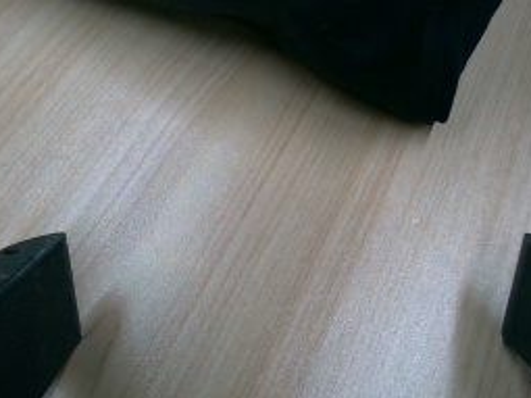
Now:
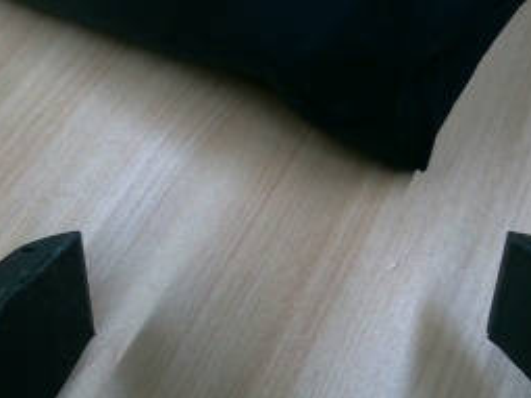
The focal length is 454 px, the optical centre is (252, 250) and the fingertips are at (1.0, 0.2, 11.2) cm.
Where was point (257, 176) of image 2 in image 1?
[266, 134]
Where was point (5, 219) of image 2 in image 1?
out of view
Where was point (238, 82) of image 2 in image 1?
[242, 40]
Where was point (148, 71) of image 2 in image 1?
[145, 33]
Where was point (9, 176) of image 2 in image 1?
out of view
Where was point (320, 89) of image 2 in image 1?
[337, 31]
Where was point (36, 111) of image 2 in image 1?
[24, 73]
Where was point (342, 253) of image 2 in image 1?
[362, 209]
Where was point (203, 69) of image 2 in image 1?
[204, 29]
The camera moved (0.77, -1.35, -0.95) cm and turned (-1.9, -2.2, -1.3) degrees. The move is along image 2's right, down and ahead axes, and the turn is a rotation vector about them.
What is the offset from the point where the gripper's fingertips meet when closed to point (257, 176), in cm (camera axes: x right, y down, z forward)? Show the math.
In image 1: (266, 134)
Lens distortion: small
With the camera's turn undone = (266, 134) rotated by (1.9, 2.2, 1.3) degrees = (287, 118)
Shift in y = 118 - 176 = -58 px
Pixels from centre = 118 - 250 = -132 px
Depth = (focal length · move down - pixels from centre · move ahead) / shift = (454 · (-1.35) - (-132) · (-0.95)) / (-58) = (-612.9 - 125.4) / (-58) = -738.3 / (-58) = 12.7 cm
Right of the camera = (x - centre x) · depth / focal length = (257 - 252) · 12.7 / 454 = 0.1 cm
Down from the camera = (y - centre y) · depth / focal length = (176 - 250) · 12.7 / 454 = -2.1 cm
Offset = (right, down, depth) - fingertips = (0.1, -2.1, 12.7) - (1.0, 0.2, 11.2) = (-0.9, -2.3, 1.5) cm
Is that point where the fingertips would close? no
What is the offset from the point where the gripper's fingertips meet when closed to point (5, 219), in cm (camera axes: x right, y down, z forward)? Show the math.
In image 1: out of view, so can't triangulate
Estimated depth ≈ 12.5 cm
Right of the camera = (x - centre x) · depth / focal length = (5 - 252) · 12.5 / 454 = -6.8 cm
Down from the camera = (y - centre y) · depth / focal length = (219 - 250) · 12.5 / 454 = -0.9 cm
Offset = (right, down, depth) - fingertips = (-6.8, -0.9, 12.5) - (1.0, 0.2, 11.2) = (-7.8, -1.1, 1.3) cm
Is that point where the fingertips would close? no
